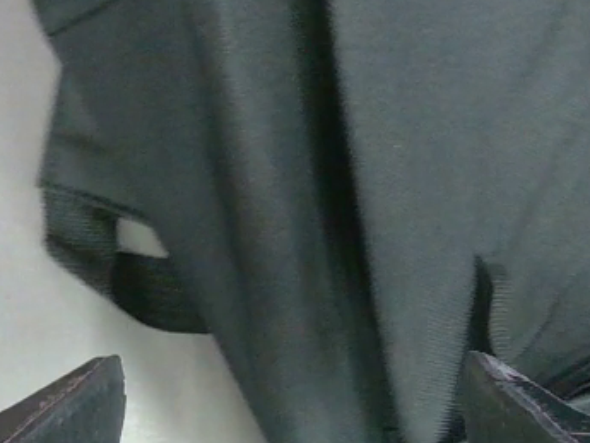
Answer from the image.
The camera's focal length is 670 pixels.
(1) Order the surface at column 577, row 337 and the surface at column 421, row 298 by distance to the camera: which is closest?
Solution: the surface at column 421, row 298
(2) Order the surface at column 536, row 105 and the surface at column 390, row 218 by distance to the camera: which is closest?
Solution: the surface at column 390, row 218
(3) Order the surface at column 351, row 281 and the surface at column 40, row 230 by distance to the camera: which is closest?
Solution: the surface at column 351, row 281
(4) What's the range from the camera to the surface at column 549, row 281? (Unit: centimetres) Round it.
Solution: ~19 cm
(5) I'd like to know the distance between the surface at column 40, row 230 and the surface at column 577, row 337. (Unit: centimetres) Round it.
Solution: ~17 cm
